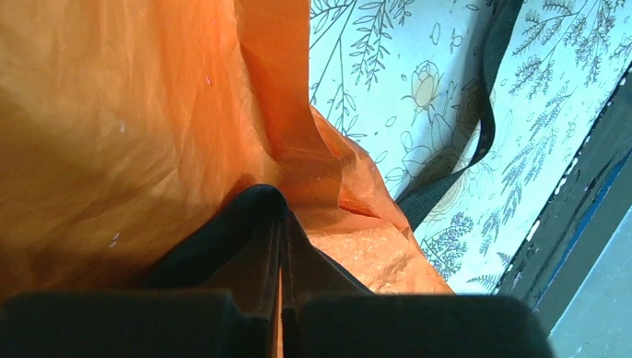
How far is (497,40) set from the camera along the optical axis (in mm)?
185

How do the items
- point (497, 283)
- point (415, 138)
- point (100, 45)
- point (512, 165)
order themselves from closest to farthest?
point (100, 45)
point (415, 138)
point (512, 165)
point (497, 283)

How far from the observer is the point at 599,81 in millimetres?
247

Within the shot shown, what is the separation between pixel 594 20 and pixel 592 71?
0.102 feet

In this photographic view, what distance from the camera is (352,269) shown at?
178 millimetres

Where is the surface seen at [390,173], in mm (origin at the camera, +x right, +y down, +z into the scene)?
(33, -3, 179)

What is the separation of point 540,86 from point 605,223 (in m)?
0.178

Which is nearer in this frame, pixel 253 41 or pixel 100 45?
pixel 100 45

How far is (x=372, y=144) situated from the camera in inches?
6.60

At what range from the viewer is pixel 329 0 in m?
0.133

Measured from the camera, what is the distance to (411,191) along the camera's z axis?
0.192 m

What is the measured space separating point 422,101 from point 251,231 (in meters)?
0.098

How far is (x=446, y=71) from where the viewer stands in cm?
17.5

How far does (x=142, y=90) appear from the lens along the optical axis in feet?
0.316

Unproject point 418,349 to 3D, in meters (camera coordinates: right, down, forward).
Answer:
(0.008, 0.013, 0.032)

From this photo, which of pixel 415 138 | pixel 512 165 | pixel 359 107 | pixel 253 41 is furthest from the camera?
pixel 512 165

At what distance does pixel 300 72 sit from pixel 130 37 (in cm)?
4.9

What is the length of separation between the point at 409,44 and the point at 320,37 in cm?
4.2

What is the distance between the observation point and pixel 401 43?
156mm

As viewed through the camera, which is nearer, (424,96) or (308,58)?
(308,58)

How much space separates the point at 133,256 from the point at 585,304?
40.2 cm

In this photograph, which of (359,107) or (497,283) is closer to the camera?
(359,107)

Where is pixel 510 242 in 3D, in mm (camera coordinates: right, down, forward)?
(124, 40, 263)
